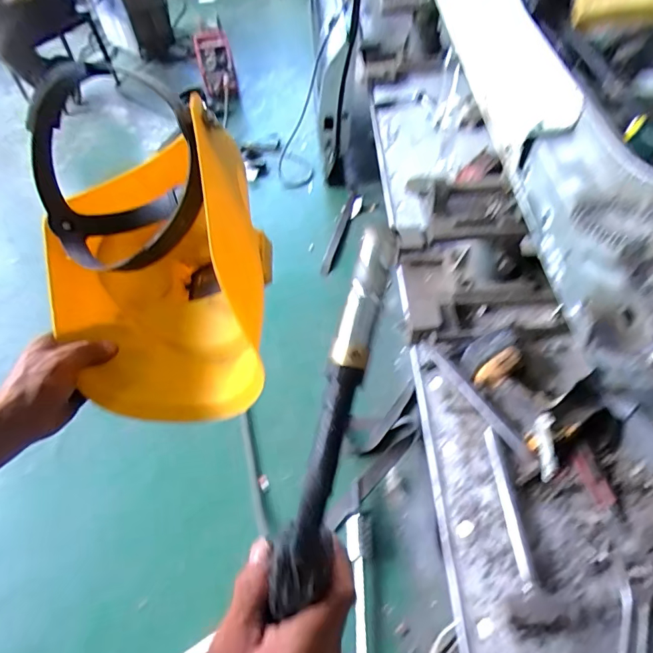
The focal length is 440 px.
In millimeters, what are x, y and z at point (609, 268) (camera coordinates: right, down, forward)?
(328, -67, 515)

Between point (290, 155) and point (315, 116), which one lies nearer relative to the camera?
point (315, 116)

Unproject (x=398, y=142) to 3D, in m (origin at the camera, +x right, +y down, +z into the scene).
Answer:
(0.250, -0.640, 1.547)

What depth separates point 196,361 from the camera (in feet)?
1.685

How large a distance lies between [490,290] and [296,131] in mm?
1808

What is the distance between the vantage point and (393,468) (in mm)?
1379

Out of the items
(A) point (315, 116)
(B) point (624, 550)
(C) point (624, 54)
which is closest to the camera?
(B) point (624, 550)

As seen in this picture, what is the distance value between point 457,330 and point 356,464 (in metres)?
0.627

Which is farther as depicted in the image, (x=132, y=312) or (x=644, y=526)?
(x=644, y=526)

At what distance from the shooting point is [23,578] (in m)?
1.317

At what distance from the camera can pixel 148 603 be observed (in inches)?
50.61

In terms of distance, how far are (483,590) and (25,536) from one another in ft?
4.532

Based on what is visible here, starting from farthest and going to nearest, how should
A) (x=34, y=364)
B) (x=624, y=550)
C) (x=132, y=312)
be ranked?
(x=624, y=550)
(x=132, y=312)
(x=34, y=364)

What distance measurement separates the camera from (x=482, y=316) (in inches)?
41.87

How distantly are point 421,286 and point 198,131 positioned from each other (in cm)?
81.0

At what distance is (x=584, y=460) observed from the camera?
32.66 inches

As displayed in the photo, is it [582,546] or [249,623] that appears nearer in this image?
[249,623]

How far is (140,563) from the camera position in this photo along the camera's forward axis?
134.9cm

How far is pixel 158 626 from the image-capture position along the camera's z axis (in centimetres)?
125.3

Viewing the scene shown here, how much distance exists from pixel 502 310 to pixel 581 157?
44.2 centimetres

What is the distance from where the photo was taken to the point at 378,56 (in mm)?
1836

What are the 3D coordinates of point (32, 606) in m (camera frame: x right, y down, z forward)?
(-0.842, 0.802, 1.274)

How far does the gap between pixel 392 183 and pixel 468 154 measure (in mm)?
252
